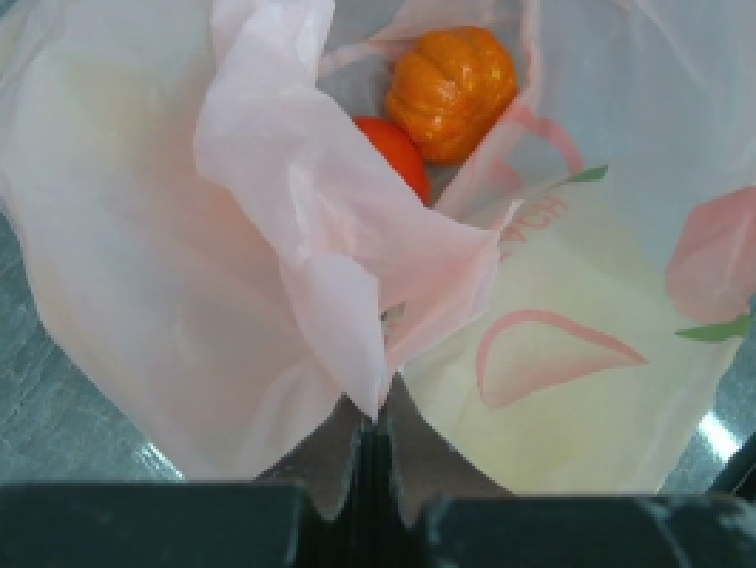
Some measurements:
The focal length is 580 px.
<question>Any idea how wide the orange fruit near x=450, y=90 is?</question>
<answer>The orange fruit near x=450, y=90: about 7.3 cm.</answer>
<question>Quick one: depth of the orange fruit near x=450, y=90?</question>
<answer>Approximately 31.4 cm.</answer>
